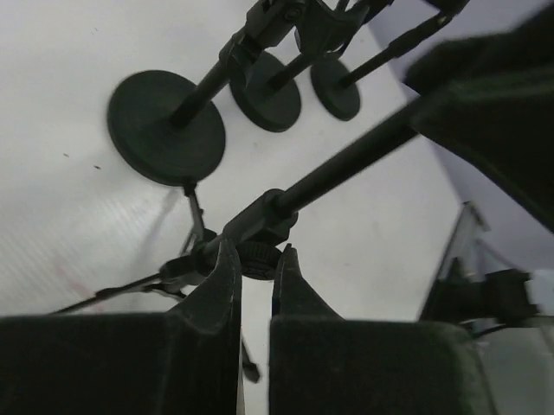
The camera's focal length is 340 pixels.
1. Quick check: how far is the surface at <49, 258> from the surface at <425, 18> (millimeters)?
757 mm
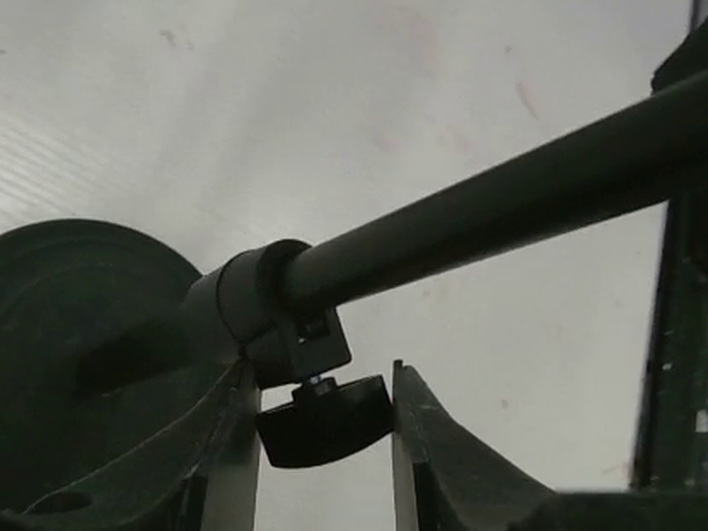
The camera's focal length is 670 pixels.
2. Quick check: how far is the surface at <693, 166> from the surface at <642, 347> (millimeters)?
420 mm
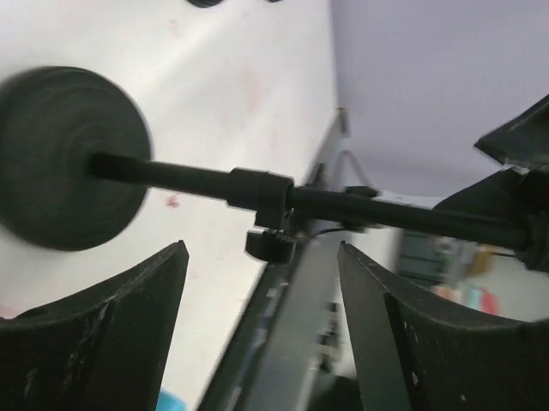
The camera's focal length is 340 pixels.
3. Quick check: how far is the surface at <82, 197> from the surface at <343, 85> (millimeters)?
734 mm
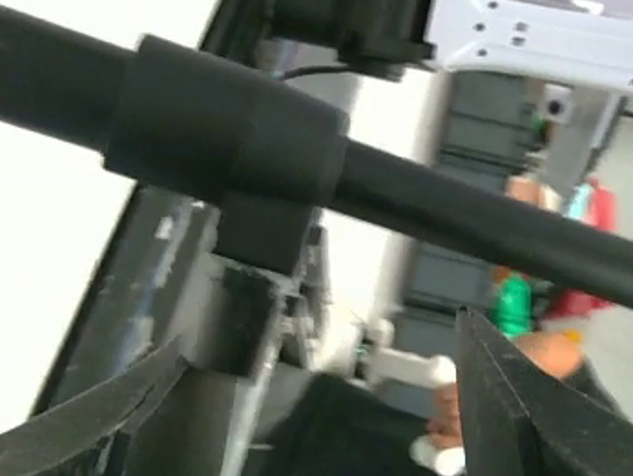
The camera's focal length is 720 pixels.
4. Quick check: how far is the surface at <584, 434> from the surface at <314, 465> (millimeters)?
1104 mm
